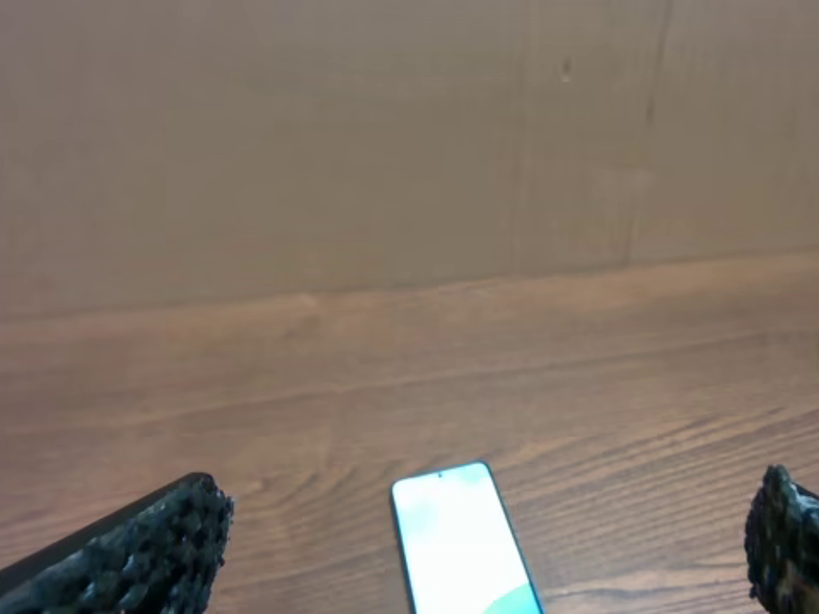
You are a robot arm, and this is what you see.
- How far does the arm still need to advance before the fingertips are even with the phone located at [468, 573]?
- 17.3 centimetres.
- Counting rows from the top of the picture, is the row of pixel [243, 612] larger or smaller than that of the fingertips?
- Larger.
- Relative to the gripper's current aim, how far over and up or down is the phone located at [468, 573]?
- 1.6 centimetres to the left, 23.8 centimetres down.
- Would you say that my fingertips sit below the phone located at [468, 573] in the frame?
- No.
